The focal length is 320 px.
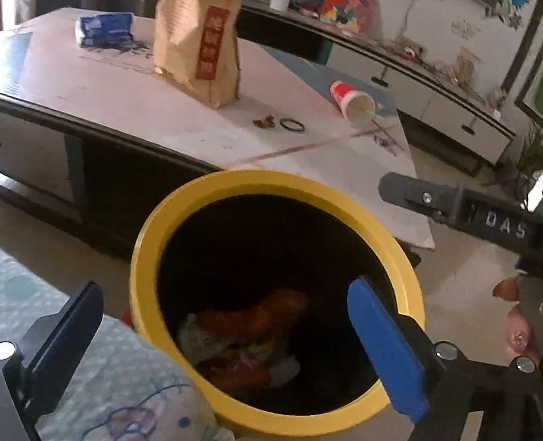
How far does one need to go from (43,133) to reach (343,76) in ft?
2.85

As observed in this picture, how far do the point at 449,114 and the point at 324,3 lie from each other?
1.00 metres

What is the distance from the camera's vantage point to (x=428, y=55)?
1731 millimetres

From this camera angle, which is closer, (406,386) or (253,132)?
(406,386)

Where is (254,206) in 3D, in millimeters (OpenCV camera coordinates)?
(-18, -16, 359)

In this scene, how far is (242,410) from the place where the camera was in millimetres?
183

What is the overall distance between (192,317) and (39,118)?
0.46 metres

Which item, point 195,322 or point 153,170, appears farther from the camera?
point 153,170

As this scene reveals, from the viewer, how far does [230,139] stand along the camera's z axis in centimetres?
53.0

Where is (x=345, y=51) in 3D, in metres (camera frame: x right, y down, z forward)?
(0.423, -0.883, 1.530)

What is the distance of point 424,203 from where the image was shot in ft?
0.55

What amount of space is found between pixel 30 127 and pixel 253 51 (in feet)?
2.19

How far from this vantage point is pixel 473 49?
1589 mm

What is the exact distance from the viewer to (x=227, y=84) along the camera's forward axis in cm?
58.2

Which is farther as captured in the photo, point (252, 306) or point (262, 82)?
point (262, 82)

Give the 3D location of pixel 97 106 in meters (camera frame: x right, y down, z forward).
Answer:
(-0.308, -0.205, 0.495)

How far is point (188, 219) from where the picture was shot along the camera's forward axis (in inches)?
11.90

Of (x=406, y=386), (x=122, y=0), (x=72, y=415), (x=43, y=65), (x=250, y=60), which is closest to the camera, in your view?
(x=406, y=386)

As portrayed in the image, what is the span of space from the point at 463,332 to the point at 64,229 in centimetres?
139.0

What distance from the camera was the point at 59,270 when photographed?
2.298 ft

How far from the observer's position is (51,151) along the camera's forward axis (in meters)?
0.53

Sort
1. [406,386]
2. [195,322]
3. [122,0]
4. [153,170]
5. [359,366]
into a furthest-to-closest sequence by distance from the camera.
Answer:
[122,0]
[153,170]
[195,322]
[359,366]
[406,386]

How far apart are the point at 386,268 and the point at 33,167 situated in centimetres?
73.2
